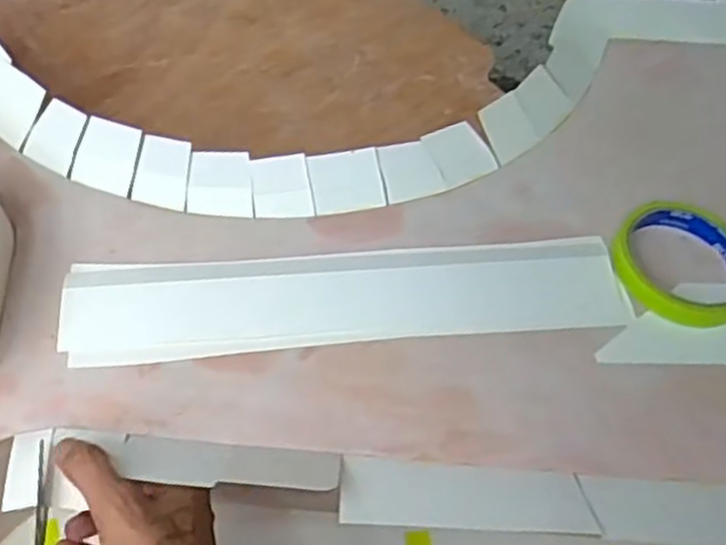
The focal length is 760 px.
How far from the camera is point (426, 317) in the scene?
49.4 cm

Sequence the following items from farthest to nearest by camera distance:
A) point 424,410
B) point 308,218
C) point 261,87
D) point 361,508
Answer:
point 261,87 → point 308,218 → point 424,410 → point 361,508

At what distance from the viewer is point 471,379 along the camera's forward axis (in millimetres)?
483

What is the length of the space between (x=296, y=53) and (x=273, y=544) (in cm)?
52.8

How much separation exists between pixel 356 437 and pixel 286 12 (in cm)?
58.9

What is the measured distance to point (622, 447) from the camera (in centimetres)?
47.4

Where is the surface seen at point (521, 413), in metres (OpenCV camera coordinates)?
(0.094, 0.083, 0.477)

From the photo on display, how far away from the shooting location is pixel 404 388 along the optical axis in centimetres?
48.0

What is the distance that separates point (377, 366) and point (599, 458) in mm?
139

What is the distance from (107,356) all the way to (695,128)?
479 mm

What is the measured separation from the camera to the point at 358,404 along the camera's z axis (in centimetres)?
47.5

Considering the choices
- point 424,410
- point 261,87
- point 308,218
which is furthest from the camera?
point 261,87

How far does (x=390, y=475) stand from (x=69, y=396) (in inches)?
7.73

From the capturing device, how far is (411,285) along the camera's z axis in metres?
0.50

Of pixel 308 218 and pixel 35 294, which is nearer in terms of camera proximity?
pixel 35 294

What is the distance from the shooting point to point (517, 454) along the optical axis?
46.4 centimetres

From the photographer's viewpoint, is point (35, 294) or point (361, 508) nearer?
point (361, 508)

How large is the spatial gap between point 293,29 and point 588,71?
36.8 cm

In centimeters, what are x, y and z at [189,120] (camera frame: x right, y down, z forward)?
(-18.0, -15.7, 76.7)

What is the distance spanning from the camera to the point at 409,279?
1.634 feet

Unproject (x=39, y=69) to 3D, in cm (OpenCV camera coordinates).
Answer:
(-34.0, -21.2, 76.2)

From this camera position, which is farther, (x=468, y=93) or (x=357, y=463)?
(x=468, y=93)

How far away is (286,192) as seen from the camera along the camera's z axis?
1.786ft
